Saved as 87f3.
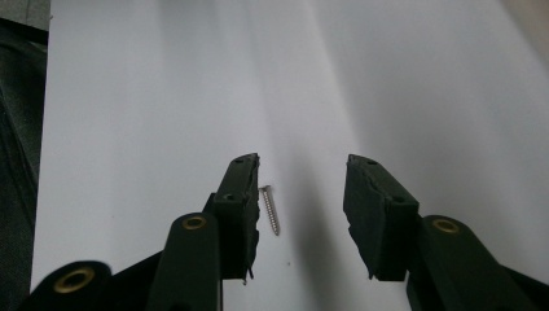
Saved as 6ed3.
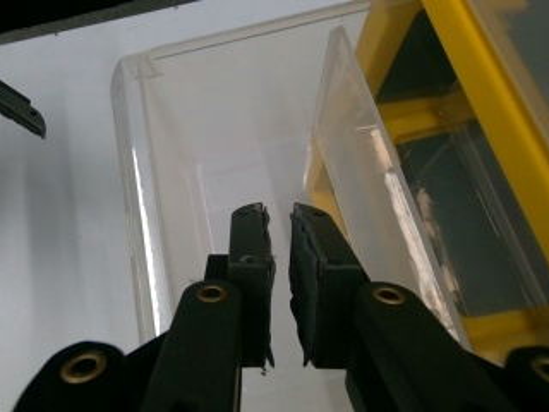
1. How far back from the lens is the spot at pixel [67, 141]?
In camera coordinates, the spot at pixel [67, 141] has a depth of 330 mm.
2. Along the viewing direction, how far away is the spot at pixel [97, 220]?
From the lens, the spot at pixel [97, 220] is about 306 mm away.
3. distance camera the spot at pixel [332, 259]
Measured from the camera, the spot at pixel [332, 259] is 76 mm away.
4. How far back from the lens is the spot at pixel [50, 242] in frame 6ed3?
The spot at pixel [50, 242] in frame 6ed3 lies at roughly 298 mm from the camera.
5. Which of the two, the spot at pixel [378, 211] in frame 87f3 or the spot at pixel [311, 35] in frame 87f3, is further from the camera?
Out of the spot at pixel [378, 211] in frame 87f3 and the spot at pixel [311, 35] in frame 87f3, the one further from the camera is the spot at pixel [311, 35] in frame 87f3.
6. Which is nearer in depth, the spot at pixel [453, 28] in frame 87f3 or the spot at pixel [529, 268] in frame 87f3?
Comparing how far the spot at pixel [453, 28] in frame 87f3 and the spot at pixel [529, 268] in frame 87f3 are from the camera, the nearer is the spot at pixel [529, 268] in frame 87f3.
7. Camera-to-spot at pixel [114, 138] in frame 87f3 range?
The spot at pixel [114, 138] in frame 87f3 is at a depth of 174 mm.
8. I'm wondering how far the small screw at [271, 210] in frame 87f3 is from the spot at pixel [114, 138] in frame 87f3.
Measured point to point, the spot at pixel [114, 138] in frame 87f3 and the small screw at [271, 210] in frame 87f3 are 109 mm apart.
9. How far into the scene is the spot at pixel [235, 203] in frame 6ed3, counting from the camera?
Seen from the camera, the spot at pixel [235, 203] in frame 6ed3 lies at a depth of 317 mm.
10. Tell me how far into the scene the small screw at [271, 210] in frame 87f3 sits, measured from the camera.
The image puts the small screw at [271, 210] in frame 87f3 at a depth of 145 mm.
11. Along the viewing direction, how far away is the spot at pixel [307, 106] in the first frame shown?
From where the picture was taken, the spot at pixel [307, 106] in the first frame shown is about 163 mm away.
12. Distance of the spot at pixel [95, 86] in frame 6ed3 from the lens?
Looking through the camera, the spot at pixel [95, 86] in frame 6ed3 is about 351 mm away.
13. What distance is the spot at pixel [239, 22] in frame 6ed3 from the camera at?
Relative to the camera, the spot at pixel [239, 22] in frame 6ed3 sits at a depth of 383 mm.
